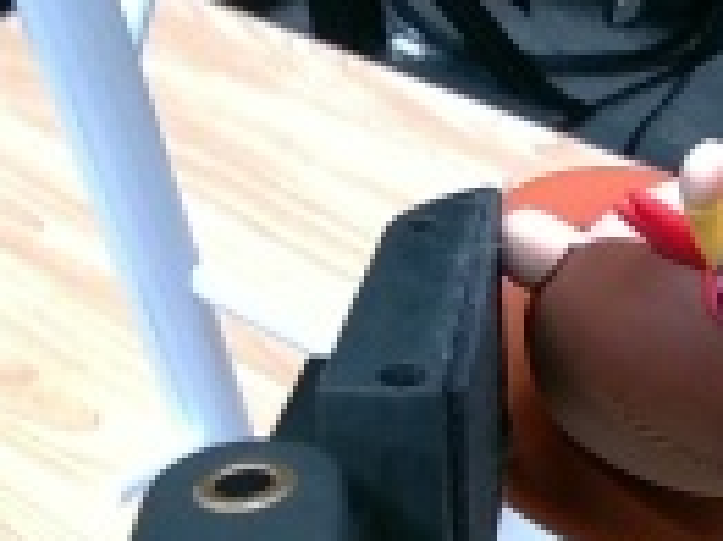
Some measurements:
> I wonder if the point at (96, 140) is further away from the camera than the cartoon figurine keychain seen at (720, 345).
yes
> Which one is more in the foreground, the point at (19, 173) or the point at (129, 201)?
the point at (129, 201)
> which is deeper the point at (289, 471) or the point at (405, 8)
the point at (405, 8)
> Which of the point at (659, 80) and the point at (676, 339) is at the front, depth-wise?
the point at (676, 339)
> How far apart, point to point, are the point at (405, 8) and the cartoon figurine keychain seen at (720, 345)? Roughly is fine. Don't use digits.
one hundred sixty-seven centimetres
